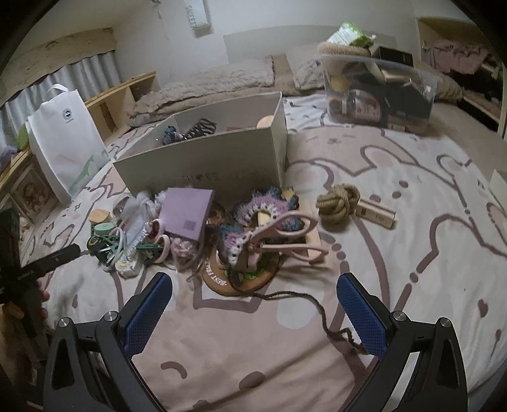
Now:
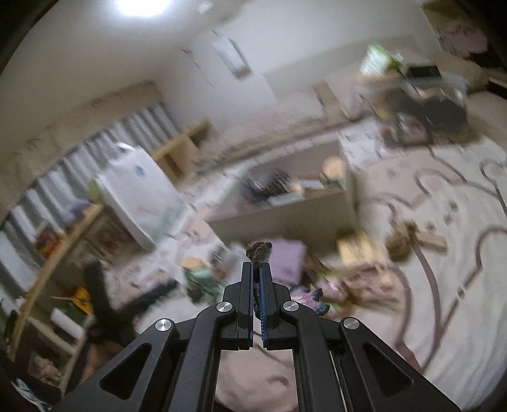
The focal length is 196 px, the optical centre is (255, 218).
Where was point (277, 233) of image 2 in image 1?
[187, 182]
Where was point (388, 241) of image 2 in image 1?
[320, 200]
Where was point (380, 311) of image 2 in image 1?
[307, 286]
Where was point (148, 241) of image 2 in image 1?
[65, 194]
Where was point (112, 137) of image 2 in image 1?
[55, 82]
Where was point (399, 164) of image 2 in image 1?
[343, 134]
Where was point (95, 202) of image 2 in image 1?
[23, 150]
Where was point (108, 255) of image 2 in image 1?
[30, 212]
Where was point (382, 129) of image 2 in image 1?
[332, 99]
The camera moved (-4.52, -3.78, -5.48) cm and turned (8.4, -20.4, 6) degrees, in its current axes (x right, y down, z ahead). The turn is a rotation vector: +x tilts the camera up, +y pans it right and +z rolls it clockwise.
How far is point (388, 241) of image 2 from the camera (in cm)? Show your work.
Match in image 1: (320, 200)
Lens distortion: too large to triangulate
Depth by eye: about 24.8 cm
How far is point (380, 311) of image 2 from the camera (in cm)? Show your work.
Match in image 1: (307, 286)
Lens distortion: too large to triangulate
Depth by eye: about 20.2 cm
